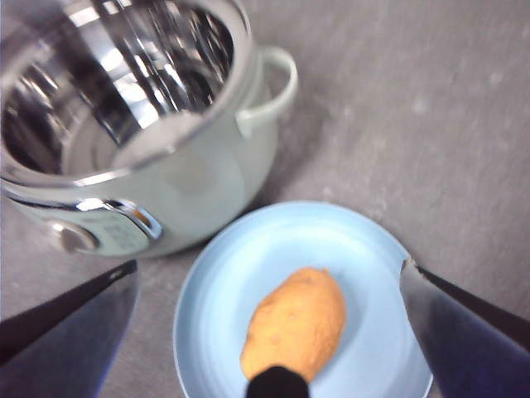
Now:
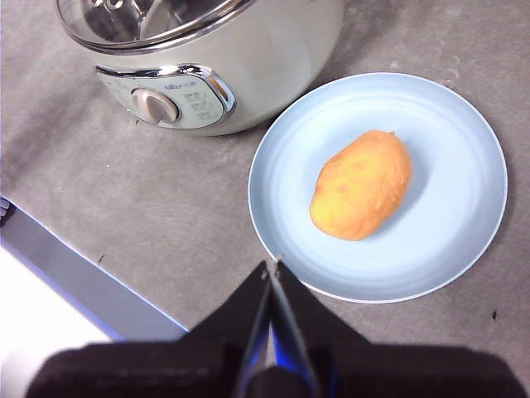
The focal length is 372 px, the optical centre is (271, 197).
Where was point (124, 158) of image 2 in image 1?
[35, 277]
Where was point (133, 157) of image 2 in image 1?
[46, 276]
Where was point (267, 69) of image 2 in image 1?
[199, 201]
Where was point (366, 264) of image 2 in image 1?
out of view
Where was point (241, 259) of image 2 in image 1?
out of view
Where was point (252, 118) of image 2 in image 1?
[183, 243]
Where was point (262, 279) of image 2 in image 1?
on the gripper
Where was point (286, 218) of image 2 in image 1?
[216, 359]
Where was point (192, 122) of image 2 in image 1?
[112, 250]
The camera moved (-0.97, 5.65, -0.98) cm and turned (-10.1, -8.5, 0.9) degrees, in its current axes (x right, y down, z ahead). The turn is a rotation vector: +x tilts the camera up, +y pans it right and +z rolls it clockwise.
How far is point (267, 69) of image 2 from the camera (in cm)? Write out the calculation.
Same point in image 1: (199, 201)
Lens distortion: small
Without the rotation = (199, 201) rotated by (10.1, 8.5, -0.9) degrees = (254, 136)
Shift in y = 136 − 69 = 67 px
Pixels from centre = 136 − 197 = -61 px
Depth = (focal length × move down − pixels from centre × move ahead) ÷ shift = (372 × 5.65 − (-61) × (-0.98)) ÷ 67 = (2101.8 − 59.78) ÷ 67 = 2042.02 ÷ 67 = 30.5 cm
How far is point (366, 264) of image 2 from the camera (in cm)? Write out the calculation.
Same point in image 1: out of view, so can't triangulate
Estimated depth ≈ 29.7 cm
